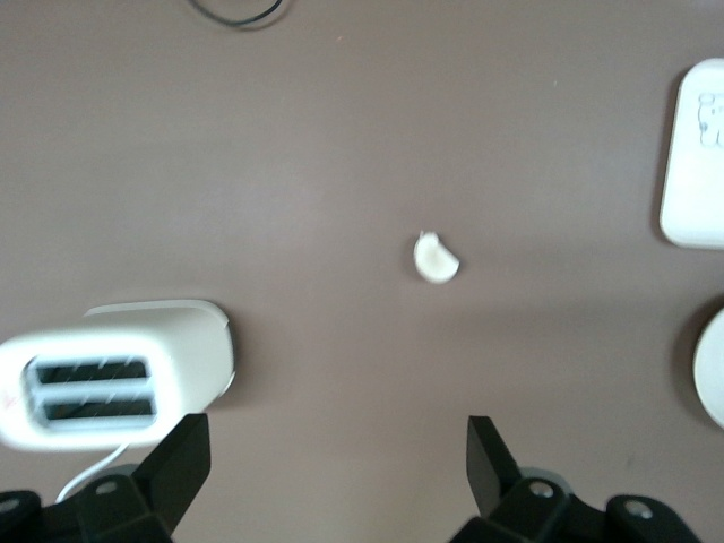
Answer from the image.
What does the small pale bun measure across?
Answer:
approx. 0.048 m
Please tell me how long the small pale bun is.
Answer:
approx. 0.068 m
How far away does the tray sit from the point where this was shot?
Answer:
approx. 0.541 m
